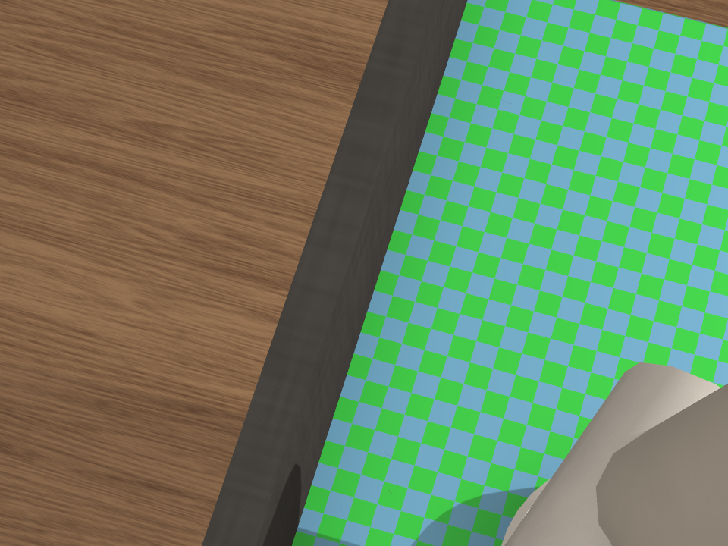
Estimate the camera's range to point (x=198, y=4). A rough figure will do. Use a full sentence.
From the lens, point (x=198, y=4) is about 1947 mm away.
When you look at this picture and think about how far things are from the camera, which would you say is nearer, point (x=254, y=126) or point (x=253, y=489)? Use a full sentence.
Comparing point (x=254, y=126) with point (x=253, y=489), the nearer to the camera is point (x=253, y=489).
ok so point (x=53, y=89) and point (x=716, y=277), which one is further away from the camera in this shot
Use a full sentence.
Depth comparison of point (x=53, y=89) and point (x=716, y=277): the farther is point (x=53, y=89).
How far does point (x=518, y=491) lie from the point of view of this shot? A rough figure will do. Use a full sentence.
The depth of point (x=518, y=491) is 768 mm.
